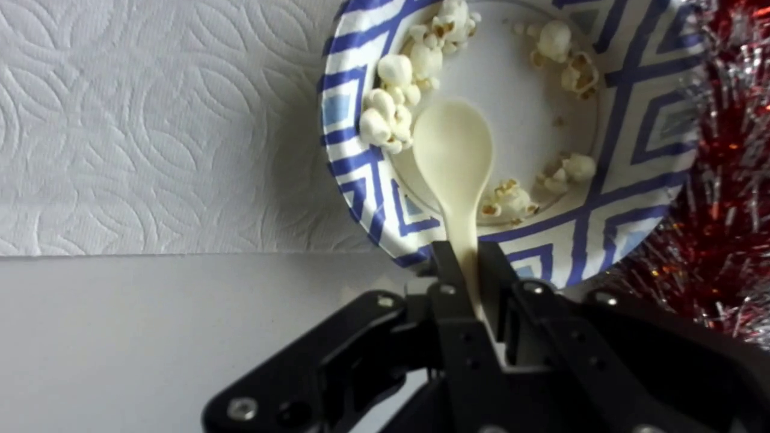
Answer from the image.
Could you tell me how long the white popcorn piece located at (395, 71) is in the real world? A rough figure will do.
21 mm
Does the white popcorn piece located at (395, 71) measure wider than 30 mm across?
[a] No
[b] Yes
[a] No
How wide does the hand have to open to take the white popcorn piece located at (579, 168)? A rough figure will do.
13 mm
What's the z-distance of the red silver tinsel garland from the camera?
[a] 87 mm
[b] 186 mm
[b] 186 mm
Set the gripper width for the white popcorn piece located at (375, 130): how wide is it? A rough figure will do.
13 mm
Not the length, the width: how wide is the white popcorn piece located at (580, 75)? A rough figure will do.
15 mm
